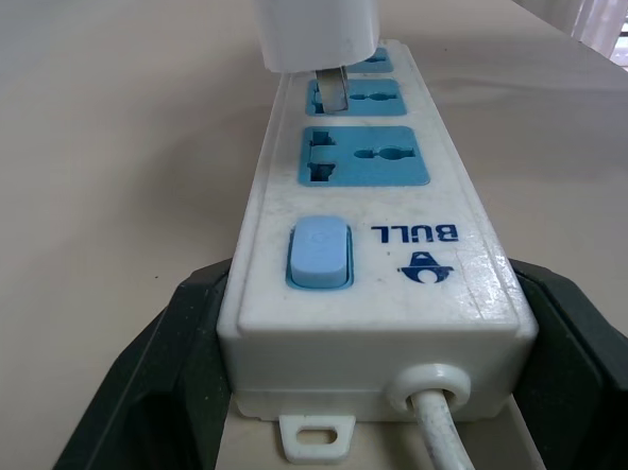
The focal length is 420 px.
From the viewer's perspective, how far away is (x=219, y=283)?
0.080m

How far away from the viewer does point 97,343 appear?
3.85 inches

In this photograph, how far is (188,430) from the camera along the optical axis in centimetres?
6.3

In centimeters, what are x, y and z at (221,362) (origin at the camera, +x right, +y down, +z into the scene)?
(-1.7, 2.3, 7.6)

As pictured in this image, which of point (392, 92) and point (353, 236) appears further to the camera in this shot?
point (392, 92)

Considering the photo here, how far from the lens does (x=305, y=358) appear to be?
7.0 cm

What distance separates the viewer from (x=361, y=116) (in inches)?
4.89

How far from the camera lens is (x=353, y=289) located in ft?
0.241

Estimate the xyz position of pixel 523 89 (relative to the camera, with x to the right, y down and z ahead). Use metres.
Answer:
(0.105, -0.074, 0.208)

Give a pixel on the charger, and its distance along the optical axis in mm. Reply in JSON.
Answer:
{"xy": [312, 25], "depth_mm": 73}

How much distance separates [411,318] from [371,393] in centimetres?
1.6

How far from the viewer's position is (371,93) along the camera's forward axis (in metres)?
0.124

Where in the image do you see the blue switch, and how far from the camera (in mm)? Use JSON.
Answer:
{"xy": [319, 251], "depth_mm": 78}

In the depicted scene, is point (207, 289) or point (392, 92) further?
point (392, 92)

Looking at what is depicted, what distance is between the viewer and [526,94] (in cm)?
20.4

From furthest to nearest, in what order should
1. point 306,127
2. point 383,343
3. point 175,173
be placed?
point 175,173
point 306,127
point 383,343

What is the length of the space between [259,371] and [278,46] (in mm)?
60

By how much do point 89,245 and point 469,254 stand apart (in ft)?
0.347

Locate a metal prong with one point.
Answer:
[335,89]
